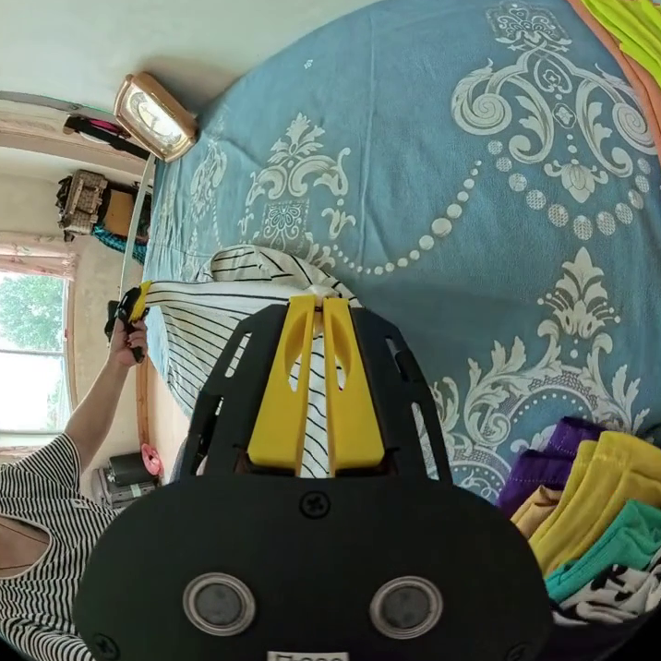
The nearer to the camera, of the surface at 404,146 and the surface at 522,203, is the surface at 522,203.
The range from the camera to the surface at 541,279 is 17.5 centimetres.
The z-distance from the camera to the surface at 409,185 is 25.1 centimetres.
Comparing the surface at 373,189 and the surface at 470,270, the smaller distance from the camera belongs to the surface at 470,270.
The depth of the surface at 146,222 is 195.7 centimetres.
